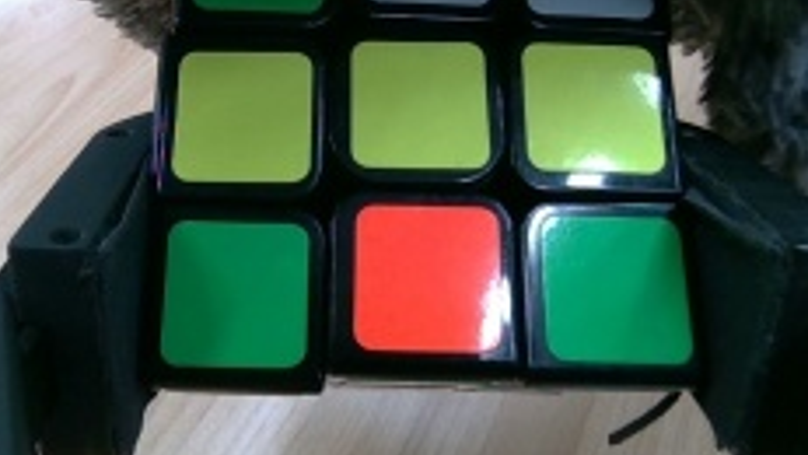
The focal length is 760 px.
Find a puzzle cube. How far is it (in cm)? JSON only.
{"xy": [424, 138], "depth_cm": 8.5}
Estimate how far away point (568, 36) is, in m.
0.088
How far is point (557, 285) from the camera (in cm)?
8.1
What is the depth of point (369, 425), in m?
0.189
